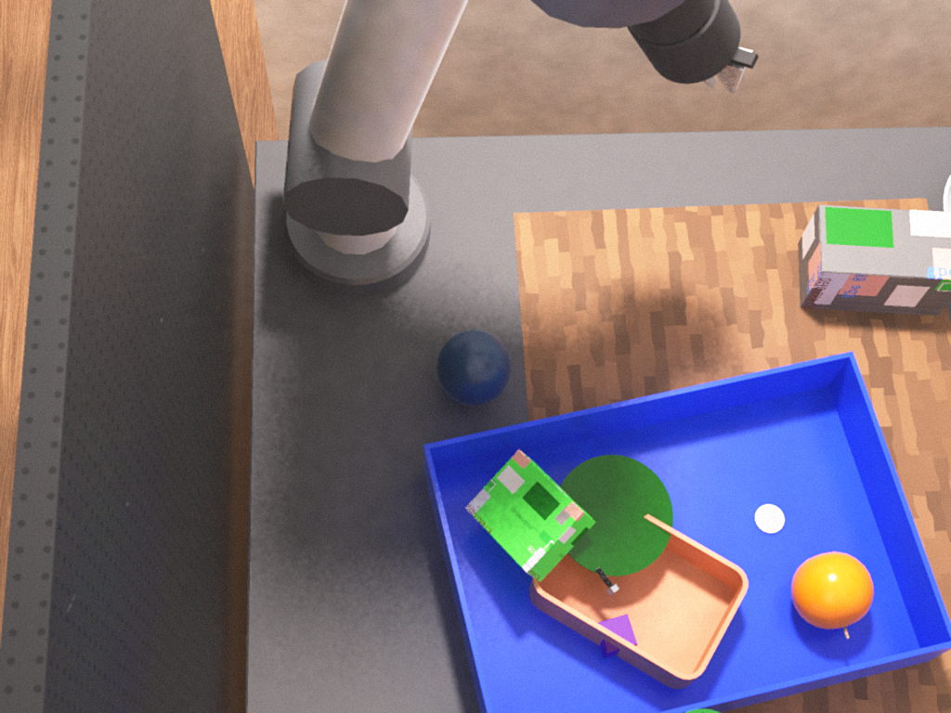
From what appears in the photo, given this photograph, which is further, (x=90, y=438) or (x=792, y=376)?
(x=792, y=376)

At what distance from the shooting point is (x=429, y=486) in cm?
123.8

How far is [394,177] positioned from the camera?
3.839ft

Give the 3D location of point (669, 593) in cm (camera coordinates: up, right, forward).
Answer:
(-20.3, 16.5, 123.5)

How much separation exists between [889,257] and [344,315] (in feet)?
1.614

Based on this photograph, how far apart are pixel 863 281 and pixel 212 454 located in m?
0.589

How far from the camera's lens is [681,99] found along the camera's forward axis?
5.686 feet

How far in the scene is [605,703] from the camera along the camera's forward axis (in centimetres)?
120.2

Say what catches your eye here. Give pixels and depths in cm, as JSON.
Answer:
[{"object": "ball", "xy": [474, 367], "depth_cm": 124.4}, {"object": "box", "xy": [876, 260], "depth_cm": 127.7}]

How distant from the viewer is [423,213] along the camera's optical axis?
1.331 m

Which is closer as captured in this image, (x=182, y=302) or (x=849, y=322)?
(x=182, y=302)

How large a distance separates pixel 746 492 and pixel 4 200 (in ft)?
4.111

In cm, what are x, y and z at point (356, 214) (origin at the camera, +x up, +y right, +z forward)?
(11.8, -9.9, 120.5)

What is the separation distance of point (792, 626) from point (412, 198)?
1.674ft

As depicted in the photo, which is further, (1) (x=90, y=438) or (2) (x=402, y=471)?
(2) (x=402, y=471)

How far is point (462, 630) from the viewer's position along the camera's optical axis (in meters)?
1.215

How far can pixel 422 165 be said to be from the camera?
1.389 meters

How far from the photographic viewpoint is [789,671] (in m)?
1.216
